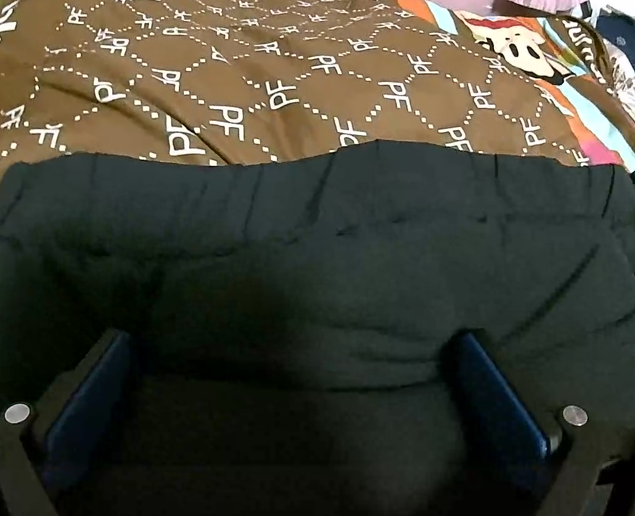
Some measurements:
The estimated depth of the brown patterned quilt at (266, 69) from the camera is 32.2 centimetres.
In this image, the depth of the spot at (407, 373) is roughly 12.6 centimetres.
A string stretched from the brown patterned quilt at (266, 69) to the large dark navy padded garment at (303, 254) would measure 25.6 centimetres.
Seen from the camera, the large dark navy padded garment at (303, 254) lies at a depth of 14.1 centimetres.
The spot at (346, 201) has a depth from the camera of 16.1 centimetres.
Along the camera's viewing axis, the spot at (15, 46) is 32.4 centimetres out.
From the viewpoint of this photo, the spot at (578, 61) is 74.2 centimetres away.
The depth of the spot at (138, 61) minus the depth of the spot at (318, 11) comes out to -25.6 centimetres.
